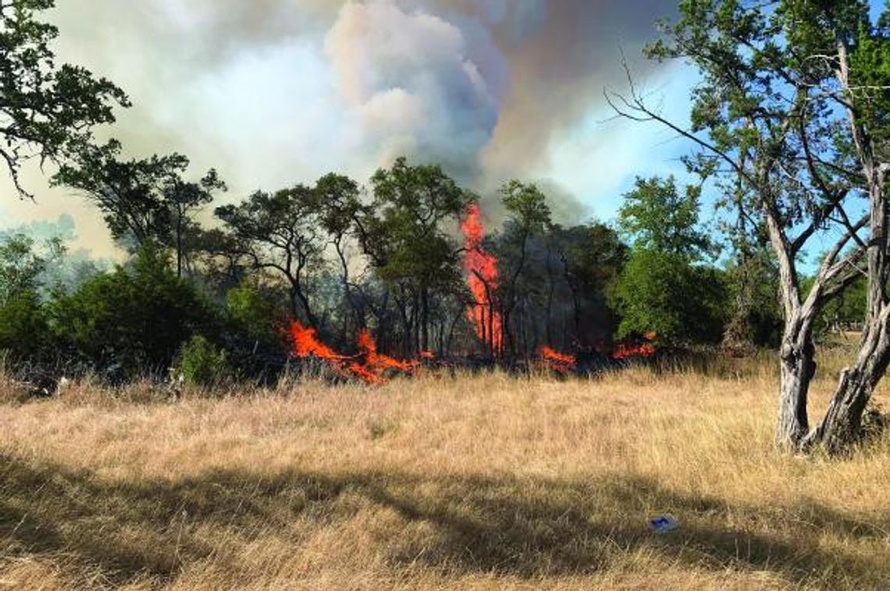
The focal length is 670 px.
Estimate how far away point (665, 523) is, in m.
5.297
